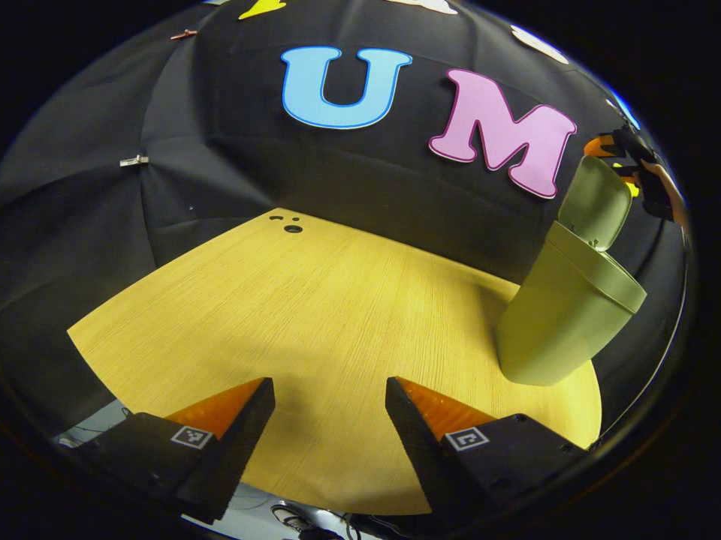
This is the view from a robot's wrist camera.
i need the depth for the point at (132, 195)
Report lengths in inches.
Around 17.3 in.
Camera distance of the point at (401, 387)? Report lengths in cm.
13.2 cm from the camera.
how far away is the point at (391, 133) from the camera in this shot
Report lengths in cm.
49.7 cm from the camera.
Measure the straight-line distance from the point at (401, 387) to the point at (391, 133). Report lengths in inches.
I get 23.2 in.
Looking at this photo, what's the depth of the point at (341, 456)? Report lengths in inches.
7.7 in or so.
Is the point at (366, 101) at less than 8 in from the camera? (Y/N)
N
